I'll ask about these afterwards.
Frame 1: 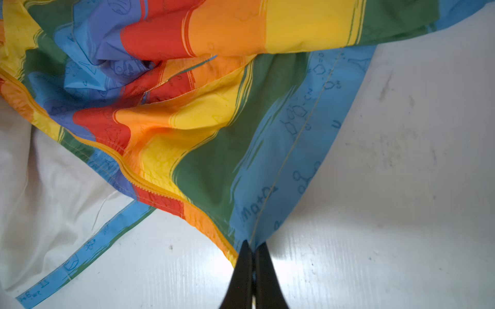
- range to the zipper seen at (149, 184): 17.0 centimeters
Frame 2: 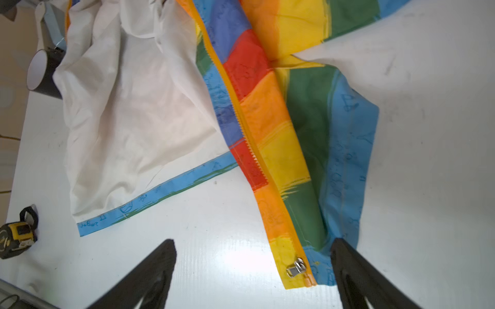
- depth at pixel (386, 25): 18.5 centimeters
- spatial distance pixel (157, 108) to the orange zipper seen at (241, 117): 17.0 centimeters
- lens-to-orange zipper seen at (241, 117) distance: 20.7 centimeters
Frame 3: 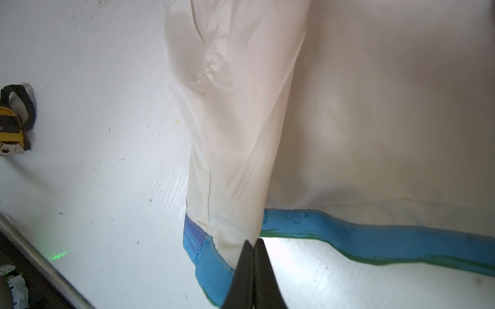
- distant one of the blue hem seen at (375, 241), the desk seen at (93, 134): the desk
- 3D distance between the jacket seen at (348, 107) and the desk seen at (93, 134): 26.3 centimeters
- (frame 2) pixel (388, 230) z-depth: 16.5 centimeters
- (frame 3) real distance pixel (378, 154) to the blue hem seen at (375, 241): 5.9 centimeters
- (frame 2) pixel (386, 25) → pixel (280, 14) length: 11.9 centimeters
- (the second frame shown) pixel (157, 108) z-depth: 28.9 centimeters
